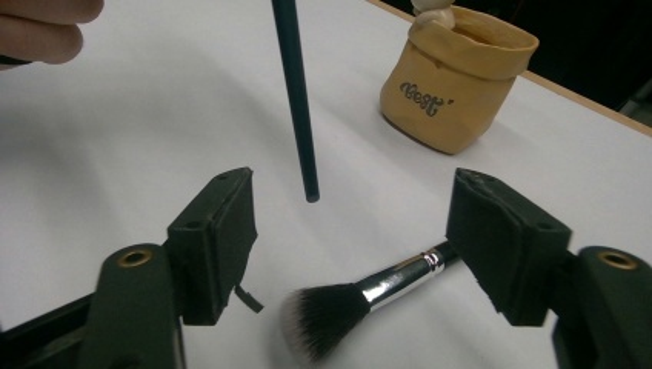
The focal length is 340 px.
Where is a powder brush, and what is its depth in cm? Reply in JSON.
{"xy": [362, 295], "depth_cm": 13.3}
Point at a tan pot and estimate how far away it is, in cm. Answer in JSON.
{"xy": [452, 76], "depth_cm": 20.3}
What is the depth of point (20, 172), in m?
0.167
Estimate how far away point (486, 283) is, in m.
0.087
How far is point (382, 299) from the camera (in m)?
0.137
